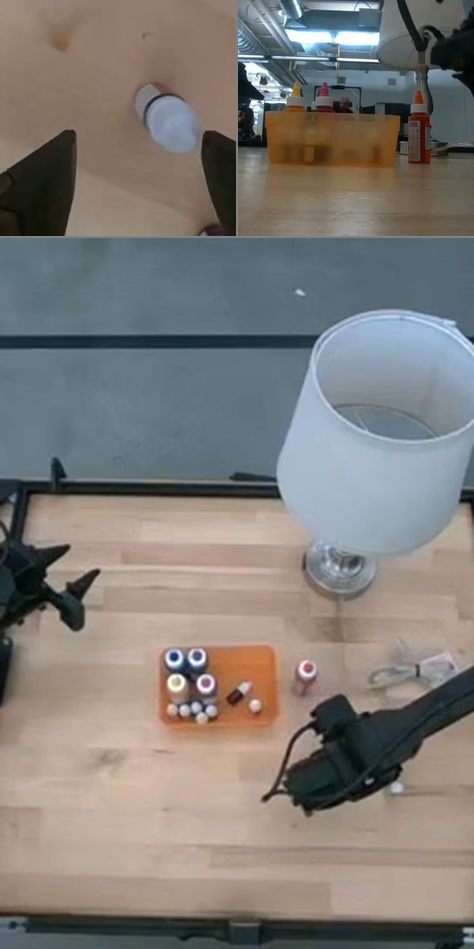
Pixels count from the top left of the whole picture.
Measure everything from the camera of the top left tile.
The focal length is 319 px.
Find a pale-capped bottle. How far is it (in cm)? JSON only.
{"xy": [165, 118], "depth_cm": 11.4}
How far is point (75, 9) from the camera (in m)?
0.134
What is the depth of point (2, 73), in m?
0.136
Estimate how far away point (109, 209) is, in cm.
15.4
